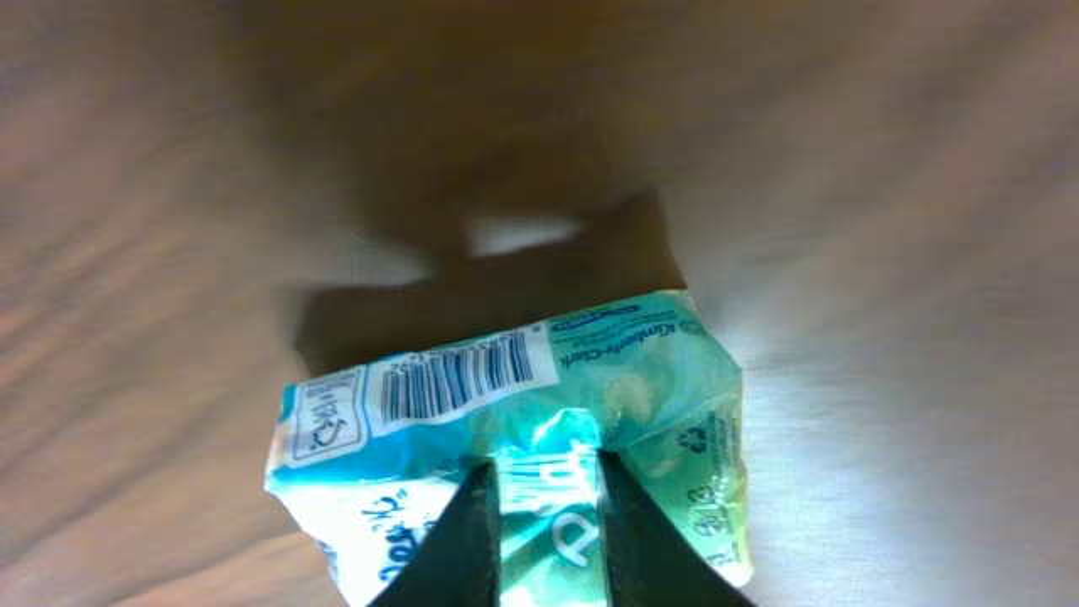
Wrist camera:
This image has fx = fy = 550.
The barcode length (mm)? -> about 26 millimeters
